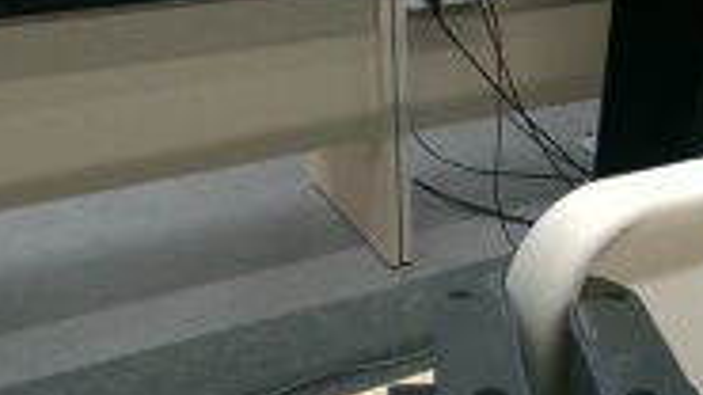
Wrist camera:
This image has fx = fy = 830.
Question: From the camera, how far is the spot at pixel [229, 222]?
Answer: I'd estimate 226 cm.

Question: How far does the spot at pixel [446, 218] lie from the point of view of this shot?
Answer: Approximately 217 cm.

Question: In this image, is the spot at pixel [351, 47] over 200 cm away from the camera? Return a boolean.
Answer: false

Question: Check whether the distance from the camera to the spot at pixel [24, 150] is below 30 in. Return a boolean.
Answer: false

